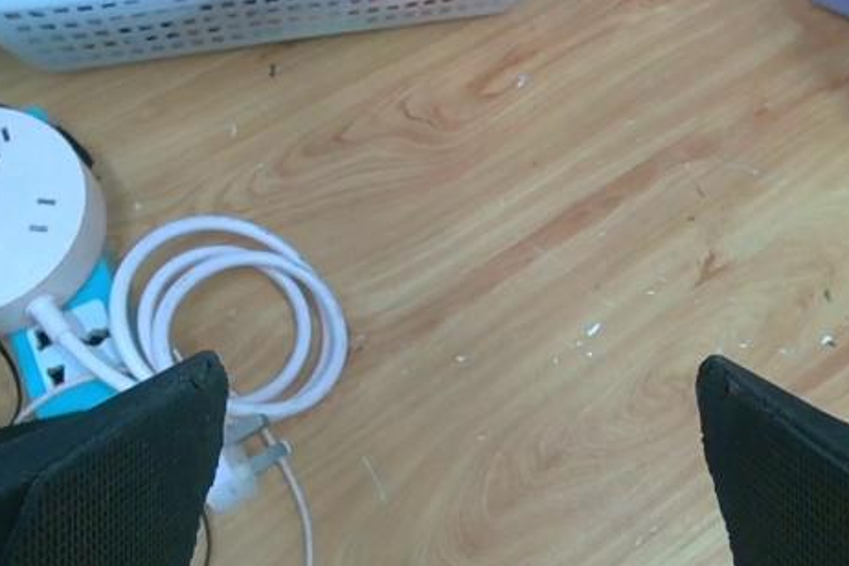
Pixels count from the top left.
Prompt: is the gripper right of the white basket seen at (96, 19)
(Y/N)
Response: Y.

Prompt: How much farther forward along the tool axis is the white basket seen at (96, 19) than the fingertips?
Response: Around 23.6 centimeters forward.

